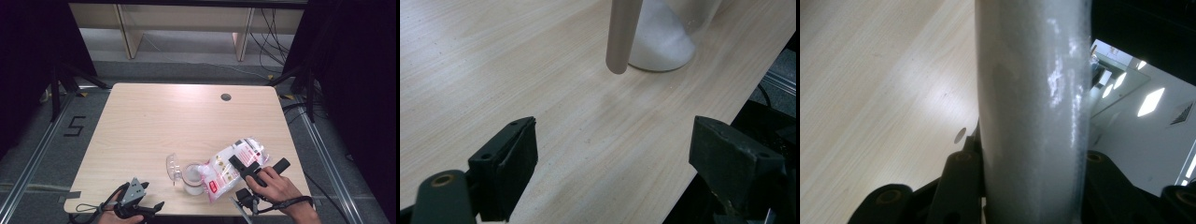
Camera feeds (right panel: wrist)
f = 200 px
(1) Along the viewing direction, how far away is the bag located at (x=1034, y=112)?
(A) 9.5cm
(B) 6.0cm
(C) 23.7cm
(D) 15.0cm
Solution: (B) 6.0cm
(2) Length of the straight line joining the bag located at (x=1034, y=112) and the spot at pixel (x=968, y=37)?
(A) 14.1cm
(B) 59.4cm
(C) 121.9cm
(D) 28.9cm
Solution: (D) 28.9cm
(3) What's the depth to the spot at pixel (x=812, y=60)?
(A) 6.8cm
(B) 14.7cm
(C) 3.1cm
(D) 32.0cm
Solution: (B) 14.7cm
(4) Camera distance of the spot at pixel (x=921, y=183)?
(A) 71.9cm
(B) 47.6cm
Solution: (B) 47.6cm
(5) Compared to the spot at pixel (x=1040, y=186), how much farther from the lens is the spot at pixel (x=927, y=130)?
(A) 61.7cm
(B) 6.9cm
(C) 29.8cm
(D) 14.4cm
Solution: (C) 29.8cm
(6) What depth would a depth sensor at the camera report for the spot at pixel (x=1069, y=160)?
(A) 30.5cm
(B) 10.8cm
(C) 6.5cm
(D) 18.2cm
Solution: (C) 6.5cm
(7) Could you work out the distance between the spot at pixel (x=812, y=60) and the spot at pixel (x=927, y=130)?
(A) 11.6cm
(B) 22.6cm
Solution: (B) 22.6cm
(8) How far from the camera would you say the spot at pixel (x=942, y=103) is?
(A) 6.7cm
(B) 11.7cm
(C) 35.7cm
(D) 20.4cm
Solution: (C) 35.7cm
